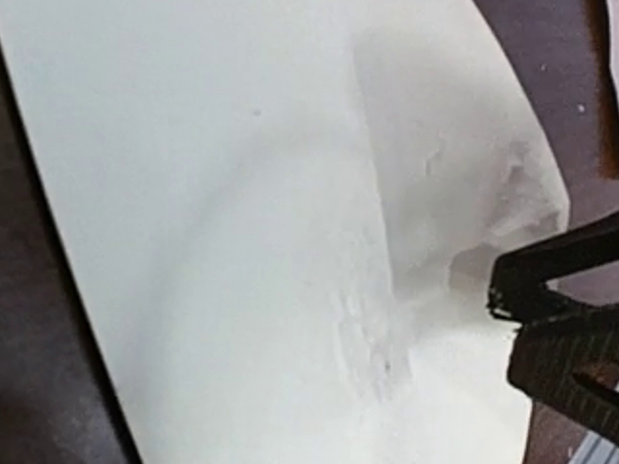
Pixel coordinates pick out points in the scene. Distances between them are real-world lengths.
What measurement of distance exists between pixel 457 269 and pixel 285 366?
0.08 metres

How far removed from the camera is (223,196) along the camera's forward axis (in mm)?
133

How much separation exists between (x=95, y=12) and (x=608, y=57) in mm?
378

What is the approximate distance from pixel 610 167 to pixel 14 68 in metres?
0.37

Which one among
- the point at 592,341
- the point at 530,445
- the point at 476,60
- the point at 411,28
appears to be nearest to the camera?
the point at 592,341

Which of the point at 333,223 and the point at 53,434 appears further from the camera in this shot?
the point at 333,223

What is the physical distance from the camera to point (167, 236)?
12.2cm

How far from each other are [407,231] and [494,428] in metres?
0.10

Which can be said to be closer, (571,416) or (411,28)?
(571,416)

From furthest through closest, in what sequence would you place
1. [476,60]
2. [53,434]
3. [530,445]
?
[530,445] → [476,60] → [53,434]

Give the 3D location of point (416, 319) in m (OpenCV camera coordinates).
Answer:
(0.032, 0.025, 0.188)

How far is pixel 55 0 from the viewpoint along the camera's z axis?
10.4 cm

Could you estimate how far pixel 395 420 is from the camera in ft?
0.59

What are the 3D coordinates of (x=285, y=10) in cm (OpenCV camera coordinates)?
(-0.5, -5.2, 14.9)

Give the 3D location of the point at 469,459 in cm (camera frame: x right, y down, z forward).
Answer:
(5.8, 7.9, 21.8)

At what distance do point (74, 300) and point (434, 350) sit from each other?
122mm

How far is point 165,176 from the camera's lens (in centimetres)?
12.2

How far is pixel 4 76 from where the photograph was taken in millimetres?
98

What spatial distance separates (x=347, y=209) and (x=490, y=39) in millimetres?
118

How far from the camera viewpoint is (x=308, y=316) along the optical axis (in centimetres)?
15.2

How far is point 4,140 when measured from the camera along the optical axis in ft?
0.32

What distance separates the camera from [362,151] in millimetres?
169
